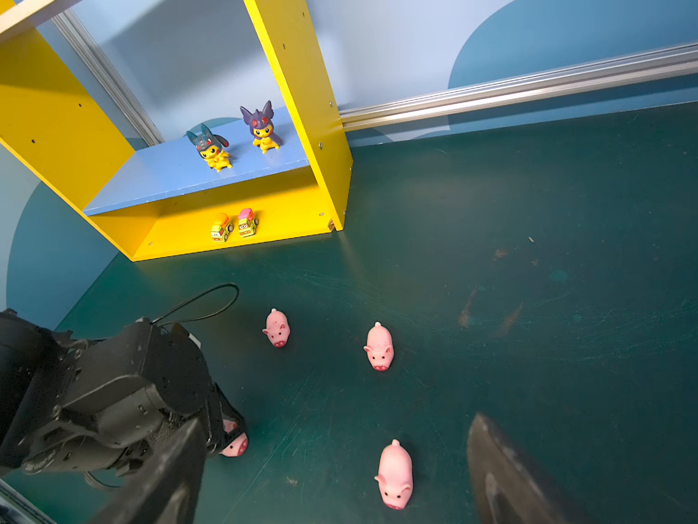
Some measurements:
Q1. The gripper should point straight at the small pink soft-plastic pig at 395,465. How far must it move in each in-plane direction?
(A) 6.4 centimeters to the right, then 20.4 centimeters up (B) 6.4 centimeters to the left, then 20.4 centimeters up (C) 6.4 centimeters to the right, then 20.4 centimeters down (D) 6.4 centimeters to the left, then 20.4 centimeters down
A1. (C) 6.4 centimeters to the right, then 20.4 centimeters down

